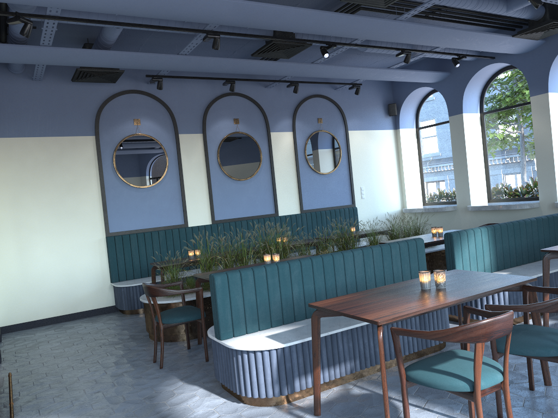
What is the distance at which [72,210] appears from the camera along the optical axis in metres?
7.08

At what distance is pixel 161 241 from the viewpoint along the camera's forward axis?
764 centimetres

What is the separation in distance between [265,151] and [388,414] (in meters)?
6.51

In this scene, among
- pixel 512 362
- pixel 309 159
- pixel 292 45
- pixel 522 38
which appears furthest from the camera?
pixel 309 159

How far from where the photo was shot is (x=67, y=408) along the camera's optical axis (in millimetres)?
3776

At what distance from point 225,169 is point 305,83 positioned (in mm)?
2398

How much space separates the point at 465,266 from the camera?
4972mm

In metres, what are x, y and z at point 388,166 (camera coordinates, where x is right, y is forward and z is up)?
(2.31, 10.16, 0.89)

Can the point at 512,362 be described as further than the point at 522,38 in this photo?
No

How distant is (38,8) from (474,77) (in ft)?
22.9

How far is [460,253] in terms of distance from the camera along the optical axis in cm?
494

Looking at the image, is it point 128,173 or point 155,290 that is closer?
point 155,290

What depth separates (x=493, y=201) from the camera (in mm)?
8968

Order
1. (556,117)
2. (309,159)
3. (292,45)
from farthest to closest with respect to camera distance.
(309,159) > (556,117) > (292,45)

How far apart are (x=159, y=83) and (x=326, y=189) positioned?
3.77 m

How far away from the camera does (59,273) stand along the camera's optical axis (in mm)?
6970

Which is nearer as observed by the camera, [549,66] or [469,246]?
[469,246]

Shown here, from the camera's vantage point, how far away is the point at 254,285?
12.4 ft

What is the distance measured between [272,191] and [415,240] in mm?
4380

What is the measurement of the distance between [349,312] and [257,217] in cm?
577

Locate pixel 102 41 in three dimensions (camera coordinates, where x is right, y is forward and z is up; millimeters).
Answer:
(-2167, 5940, 2066)

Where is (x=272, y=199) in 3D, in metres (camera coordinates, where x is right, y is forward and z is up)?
(-0.11, 8.75, 0.17)

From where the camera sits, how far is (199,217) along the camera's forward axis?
26.4 feet
